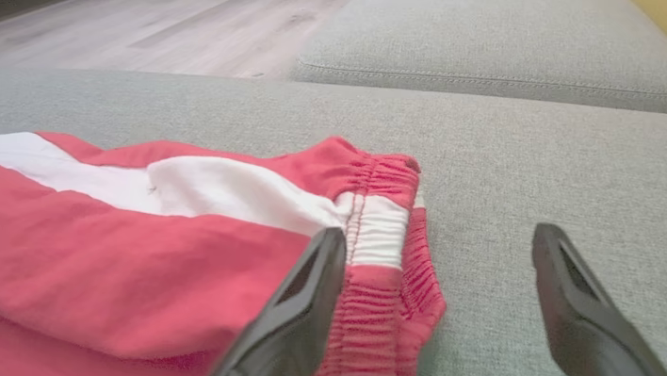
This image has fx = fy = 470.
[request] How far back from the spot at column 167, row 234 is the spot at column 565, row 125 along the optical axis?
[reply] 157 mm
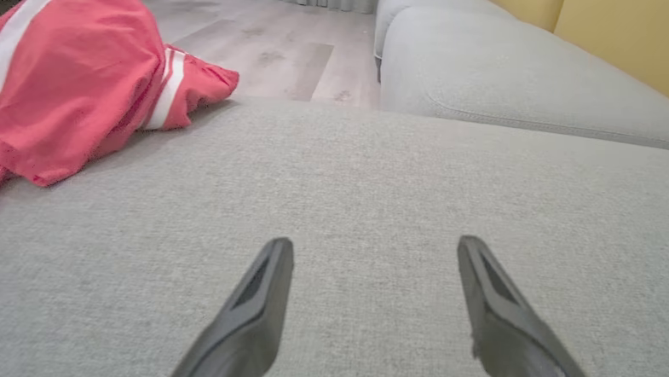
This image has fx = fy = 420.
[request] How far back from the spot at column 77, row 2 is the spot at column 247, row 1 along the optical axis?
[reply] 3084 mm
